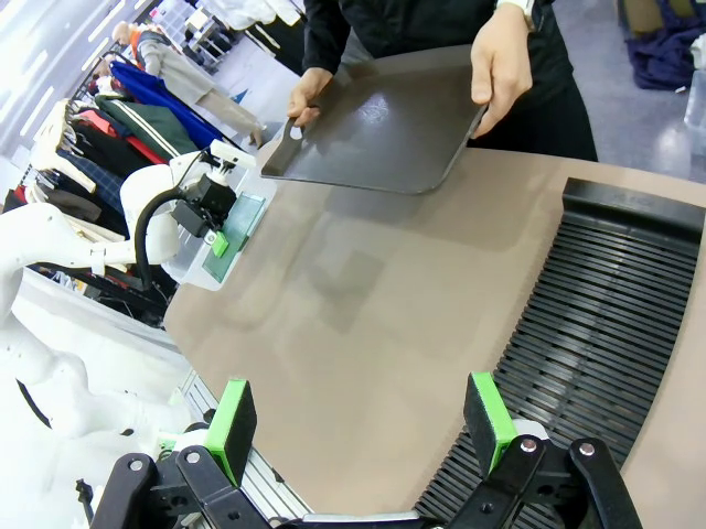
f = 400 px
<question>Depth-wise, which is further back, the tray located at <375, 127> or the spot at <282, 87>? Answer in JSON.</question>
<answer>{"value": "spot at <282, 87>"}</answer>
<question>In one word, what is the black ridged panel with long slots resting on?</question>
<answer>Table</answer>
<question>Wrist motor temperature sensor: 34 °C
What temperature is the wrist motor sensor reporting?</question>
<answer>The wrist motor sensor reports 34 °C.</answer>
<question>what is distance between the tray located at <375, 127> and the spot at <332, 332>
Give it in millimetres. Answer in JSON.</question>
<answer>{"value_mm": 322}</answer>
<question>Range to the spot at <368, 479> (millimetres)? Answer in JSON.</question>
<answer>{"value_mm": 468}</answer>
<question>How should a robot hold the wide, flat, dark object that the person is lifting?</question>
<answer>Grip opposite edges, keep level</answer>
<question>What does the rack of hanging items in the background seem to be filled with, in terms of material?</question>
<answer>The hanging items seem to be made of fabric.</answer>
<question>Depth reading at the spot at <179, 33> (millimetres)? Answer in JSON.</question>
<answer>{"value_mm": 4119}</answer>
